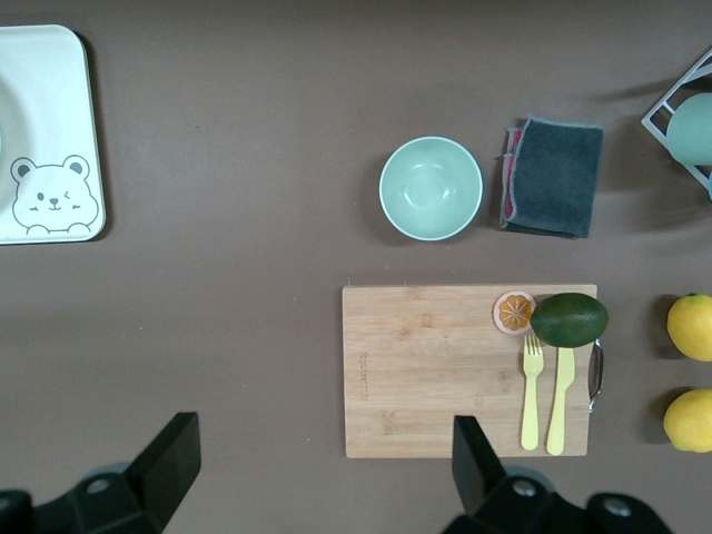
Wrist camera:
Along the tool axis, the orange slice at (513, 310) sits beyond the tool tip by 0.386 m.
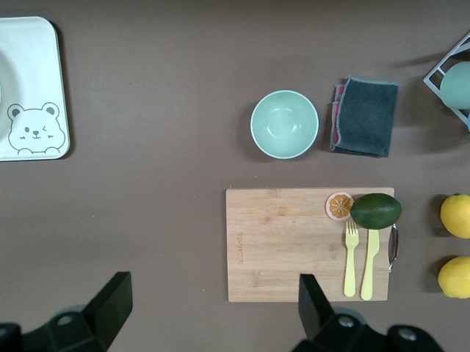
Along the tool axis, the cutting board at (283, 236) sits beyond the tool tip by 0.396 m.
